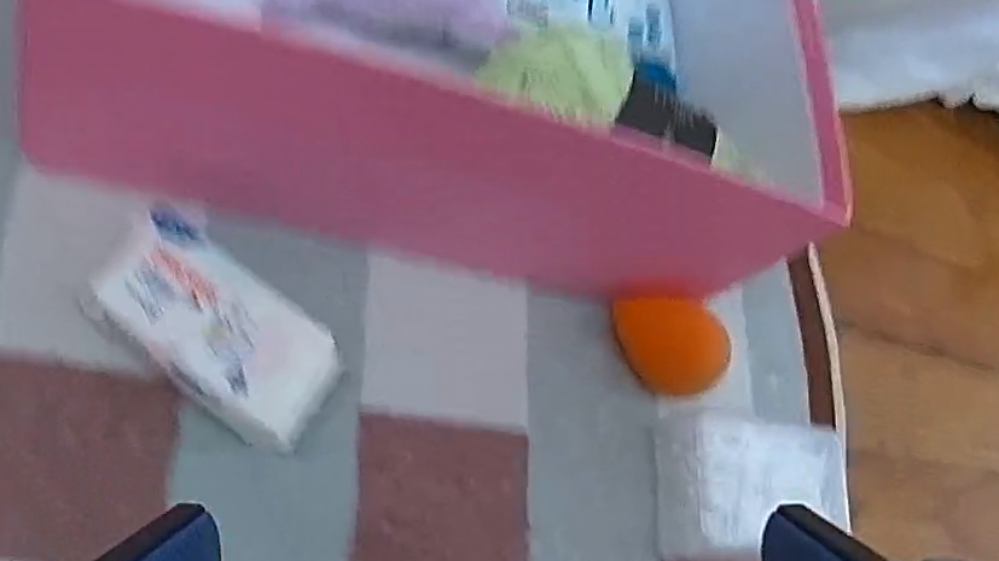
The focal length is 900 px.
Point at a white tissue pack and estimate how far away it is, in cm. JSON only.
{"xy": [215, 346], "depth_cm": 27.9}
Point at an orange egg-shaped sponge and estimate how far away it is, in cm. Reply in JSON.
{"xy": [671, 343], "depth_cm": 35.6}
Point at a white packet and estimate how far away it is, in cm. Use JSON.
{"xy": [747, 479], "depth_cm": 34.8}
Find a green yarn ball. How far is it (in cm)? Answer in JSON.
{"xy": [559, 69], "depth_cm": 32.5}
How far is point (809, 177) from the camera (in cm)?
32.9
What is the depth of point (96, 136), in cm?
27.3
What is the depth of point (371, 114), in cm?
25.9
